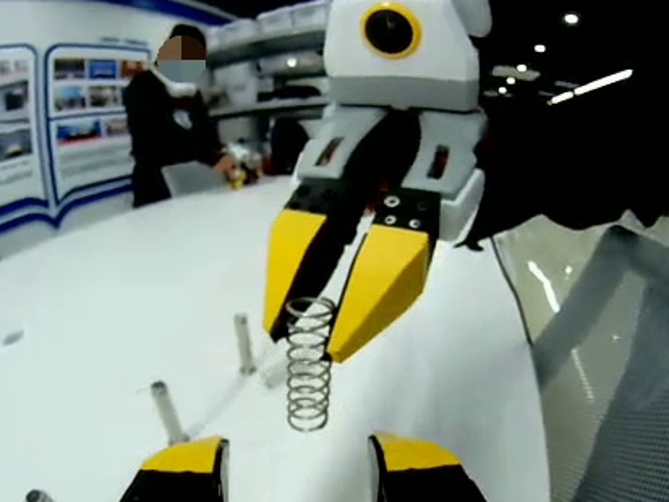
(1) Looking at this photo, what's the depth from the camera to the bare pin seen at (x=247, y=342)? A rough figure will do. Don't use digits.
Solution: twenty-eight centimetres
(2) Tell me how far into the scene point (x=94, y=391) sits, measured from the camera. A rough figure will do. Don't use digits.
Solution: twenty-four centimetres
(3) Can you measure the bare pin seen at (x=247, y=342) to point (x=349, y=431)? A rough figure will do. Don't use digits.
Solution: twelve centimetres
